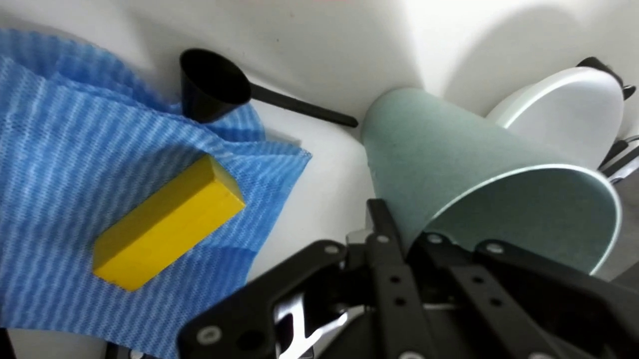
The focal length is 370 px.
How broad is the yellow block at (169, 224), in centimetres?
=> Width-wise, the yellow block at (169, 224) comes in at 3.6 cm.
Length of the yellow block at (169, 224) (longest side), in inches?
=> The span of the yellow block at (169, 224) along its longest direction is 3.4 in.
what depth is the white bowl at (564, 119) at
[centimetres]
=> The distance between the lens and the white bowl at (564, 119) is 29.1 cm.
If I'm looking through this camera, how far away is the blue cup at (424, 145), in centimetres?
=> The camera sees the blue cup at (424, 145) at a depth of 16.3 cm.
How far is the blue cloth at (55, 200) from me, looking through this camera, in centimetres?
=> The range from the camera to the blue cloth at (55, 200) is 18.4 cm.
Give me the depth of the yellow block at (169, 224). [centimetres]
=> The yellow block at (169, 224) sits 19.1 cm from the camera.
